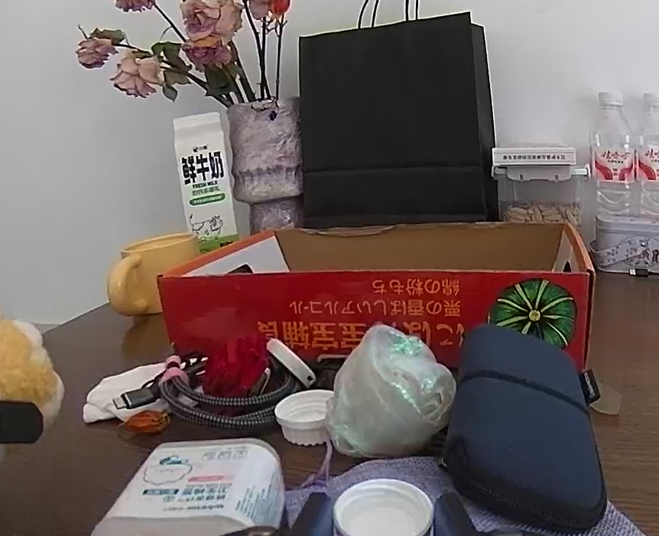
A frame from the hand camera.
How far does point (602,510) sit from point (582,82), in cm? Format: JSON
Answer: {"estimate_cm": 67.6}
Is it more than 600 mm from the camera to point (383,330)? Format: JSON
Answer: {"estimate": false}
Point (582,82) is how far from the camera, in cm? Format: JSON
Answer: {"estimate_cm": 71.4}
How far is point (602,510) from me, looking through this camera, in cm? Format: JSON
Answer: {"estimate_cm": 19.6}
